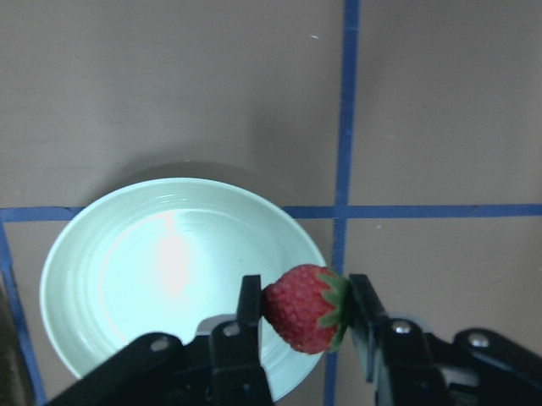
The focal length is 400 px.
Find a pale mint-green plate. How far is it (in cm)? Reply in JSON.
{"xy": [155, 258], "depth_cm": 27.9}
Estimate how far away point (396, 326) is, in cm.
11.1
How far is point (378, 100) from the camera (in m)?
0.259
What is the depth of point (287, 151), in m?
0.266
